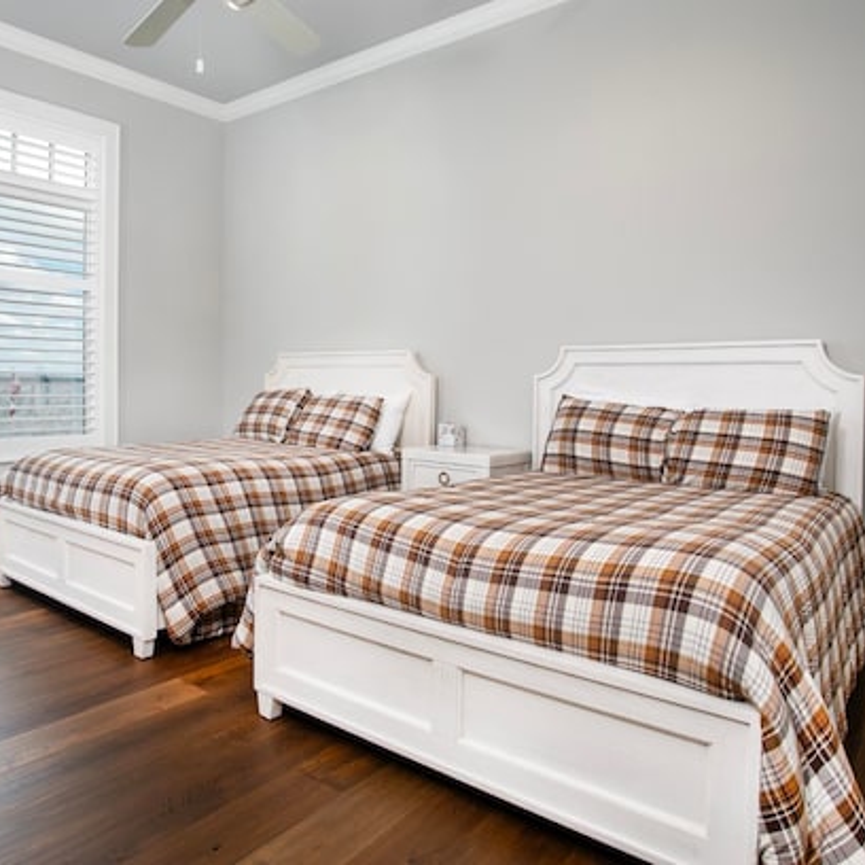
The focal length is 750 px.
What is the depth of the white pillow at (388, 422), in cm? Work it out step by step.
Edges: (396, 392), (385, 454)
Physical size ≈ 33.2 cm
Apparent size = √((396 − 385)² + (454 − 392)²) = 63 px
Distance = focal length × physical size / apparent size = 750 × 33.2 / 63 = 395.2 cm
